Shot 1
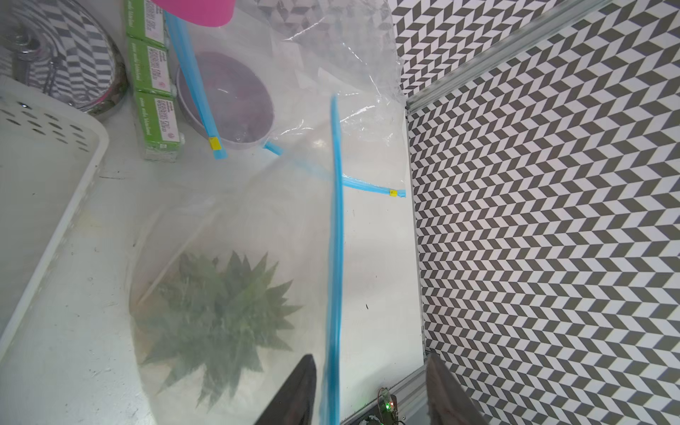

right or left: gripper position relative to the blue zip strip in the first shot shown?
Right

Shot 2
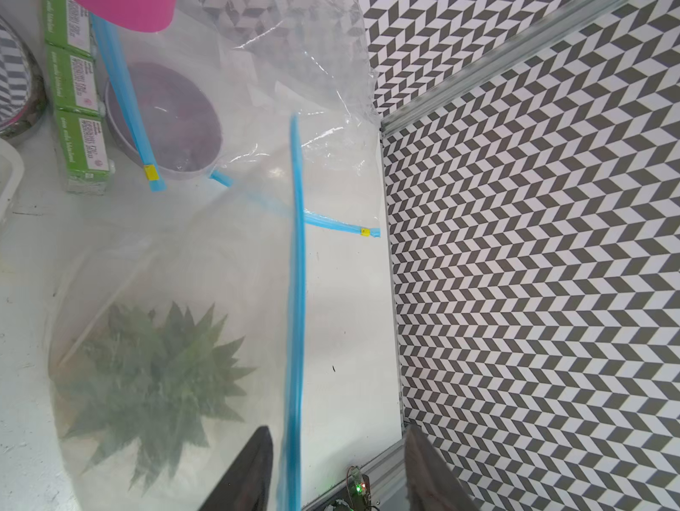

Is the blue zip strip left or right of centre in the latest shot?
Left

